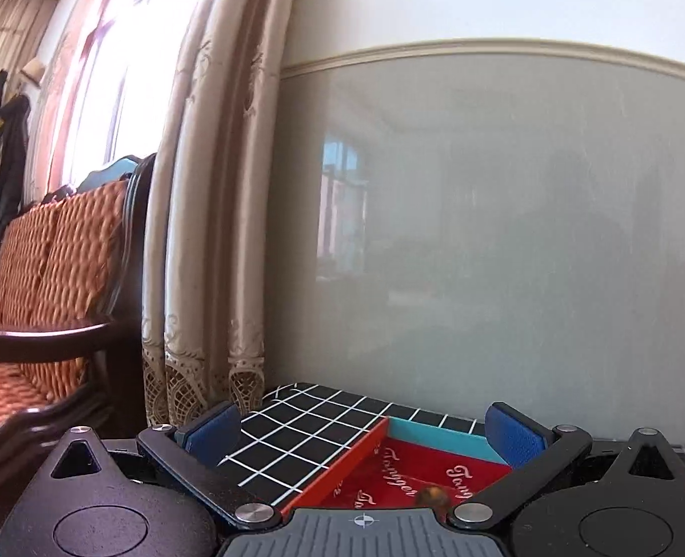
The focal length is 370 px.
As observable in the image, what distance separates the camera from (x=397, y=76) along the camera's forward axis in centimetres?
53.7

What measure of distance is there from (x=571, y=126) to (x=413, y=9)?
0.339 m

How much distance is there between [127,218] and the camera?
63.5 centimetres

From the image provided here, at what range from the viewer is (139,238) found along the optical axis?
0.635 metres

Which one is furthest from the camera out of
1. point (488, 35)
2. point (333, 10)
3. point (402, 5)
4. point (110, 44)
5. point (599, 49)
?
point (110, 44)

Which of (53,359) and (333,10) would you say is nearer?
(53,359)

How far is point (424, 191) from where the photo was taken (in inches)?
20.57

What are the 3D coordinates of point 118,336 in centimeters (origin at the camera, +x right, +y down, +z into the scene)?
(-39.8, 9.2, 56.6)

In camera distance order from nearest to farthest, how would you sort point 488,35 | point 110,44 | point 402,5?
point 488,35 < point 402,5 < point 110,44

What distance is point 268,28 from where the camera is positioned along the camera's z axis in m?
0.540

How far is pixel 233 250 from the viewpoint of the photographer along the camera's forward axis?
0.576m

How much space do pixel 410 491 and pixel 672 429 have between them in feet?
1.361

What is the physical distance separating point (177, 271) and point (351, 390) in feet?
1.087

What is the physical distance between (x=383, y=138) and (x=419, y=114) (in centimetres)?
6.9

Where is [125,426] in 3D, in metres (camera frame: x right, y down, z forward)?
(-0.426, 0.272, 0.588)

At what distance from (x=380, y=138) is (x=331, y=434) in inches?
17.04

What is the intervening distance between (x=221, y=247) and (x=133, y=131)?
33.13 inches

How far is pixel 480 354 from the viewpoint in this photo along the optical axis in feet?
1.589

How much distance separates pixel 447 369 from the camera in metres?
0.506

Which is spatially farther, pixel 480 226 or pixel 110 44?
pixel 110 44

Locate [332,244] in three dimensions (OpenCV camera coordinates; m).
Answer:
(-0.017, -0.054, 0.595)

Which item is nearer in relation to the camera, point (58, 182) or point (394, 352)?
point (394, 352)

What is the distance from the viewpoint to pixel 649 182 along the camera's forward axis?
0.367 meters
